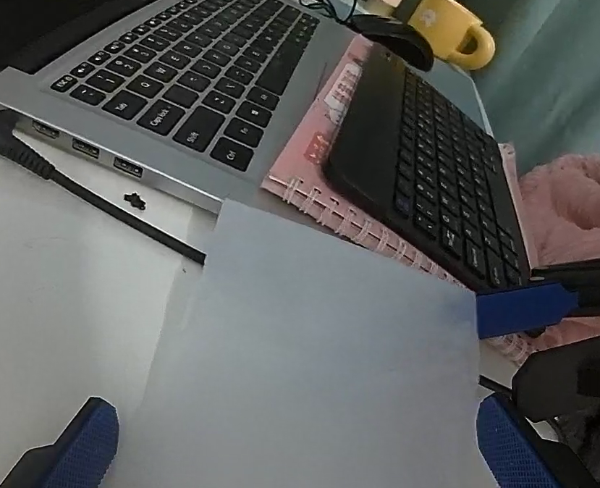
the open silver laptop at <184, 45> vs the surface at <60, 44>, which is further away
Answer in a sentence. Don't guess: give n/a if it isn't shown.
The more distant is the open silver laptop at <184, 45>.
Can you tell how far the surface at <226, 35> is from the camera? Tell me briefly.
Estimated at 275 mm.
Tell me if the surface at <150, 20> is farther away than the surface at <146, 140>.
yes
what depth is the black keyboard at <437, 175> at
Answer in a sentence. Don't guess: give n/a if it isn't shown.
Its depth is about 248 mm.
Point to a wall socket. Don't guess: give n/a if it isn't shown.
n/a
Range to the yellow mug? Tell me briefly. Don't guess: give n/a if it isn't shown.
Estimated at 516 mm.
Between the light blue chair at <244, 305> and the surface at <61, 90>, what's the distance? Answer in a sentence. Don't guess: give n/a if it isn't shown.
n/a
